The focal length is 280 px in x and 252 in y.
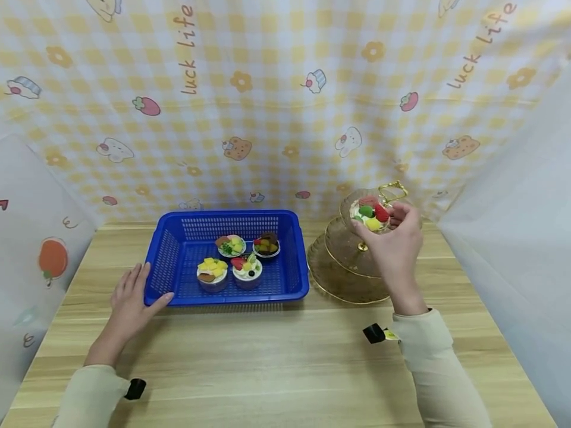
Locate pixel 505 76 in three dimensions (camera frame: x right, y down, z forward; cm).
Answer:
(38.2, -26.6, 49.8)

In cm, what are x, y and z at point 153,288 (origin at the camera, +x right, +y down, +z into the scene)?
(-27.8, 17.5, 57.1)

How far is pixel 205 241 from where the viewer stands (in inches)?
29.61

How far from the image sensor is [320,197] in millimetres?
740

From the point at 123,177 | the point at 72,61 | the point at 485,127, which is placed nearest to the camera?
the point at 72,61

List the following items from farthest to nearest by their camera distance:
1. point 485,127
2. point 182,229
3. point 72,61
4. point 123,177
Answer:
1. point 182,229
2. point 123,177
3. point 485,127
4. point 72,61

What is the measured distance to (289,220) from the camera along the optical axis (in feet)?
2.321

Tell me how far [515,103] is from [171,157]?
2.234 feet

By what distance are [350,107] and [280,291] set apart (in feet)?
1.577

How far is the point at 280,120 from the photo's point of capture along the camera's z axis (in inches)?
20.93

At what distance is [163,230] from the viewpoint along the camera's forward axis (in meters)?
0.651

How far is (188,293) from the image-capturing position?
64.4 cm

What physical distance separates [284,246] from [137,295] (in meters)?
0.364

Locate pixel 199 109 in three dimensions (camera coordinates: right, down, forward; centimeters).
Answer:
(-16.2, -21.8, 51.5)

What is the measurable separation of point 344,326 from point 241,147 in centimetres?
49.9

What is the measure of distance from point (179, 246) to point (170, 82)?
43.2 cm

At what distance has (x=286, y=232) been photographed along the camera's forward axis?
726 millimetres

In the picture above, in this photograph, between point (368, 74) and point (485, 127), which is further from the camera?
point (485, 127)

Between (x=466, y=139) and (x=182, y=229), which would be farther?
(x=182, y=229)

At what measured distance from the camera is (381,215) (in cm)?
47.8

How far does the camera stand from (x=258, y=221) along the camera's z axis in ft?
2.426

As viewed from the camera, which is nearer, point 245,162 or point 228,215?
point 245,162

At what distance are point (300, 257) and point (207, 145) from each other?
340 mm
